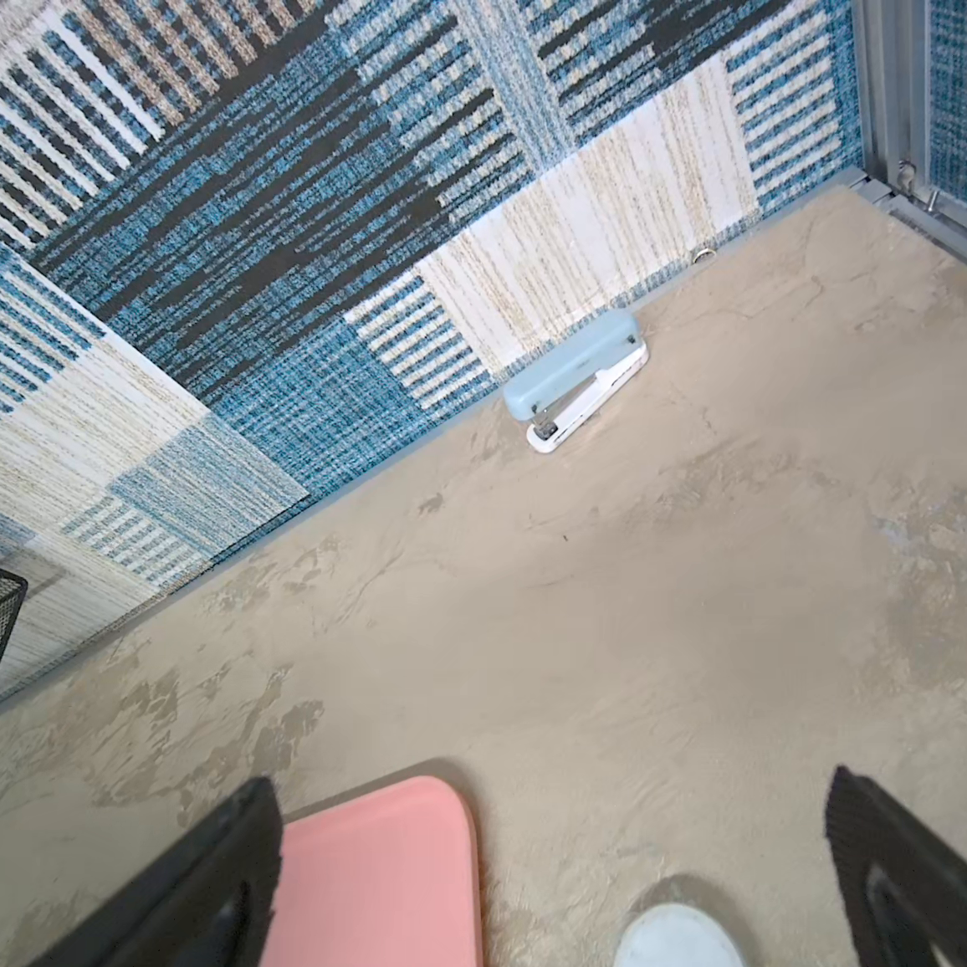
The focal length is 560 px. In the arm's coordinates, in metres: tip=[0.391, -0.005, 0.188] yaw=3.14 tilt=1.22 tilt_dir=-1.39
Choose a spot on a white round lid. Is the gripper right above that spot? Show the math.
White round lid: at (680, 957)
Spot straight below the gripper: (773, 931)
Error right in the image ≈ -0.035 m
Error up in the image ≈ -0.006 m
Image right, in the arm's axes = (cos(yaw), sin(yaw)) = (cos(3.14), sin(3.14)) = (-1.000, 0.002)
Image up, in the arm's axes = (-sin(yaw), cos(yaw)) = (-0.002, -1.000)
Move = error right · image right + error up · image up = -0.035 · (-1.000, 0.002) + (-0.006) · (-0.002, -1.000) = (0.035, 0.006) m
Goal = tip + move = (0.391, -0.005) + (0.035, 0.006) = (0.426, 0.001) m
Distance to move = √(0.035² + 0.006²) = 0.036 m
Lined up (within 0.02 m)? 0.036 ≥ 0.02, so no
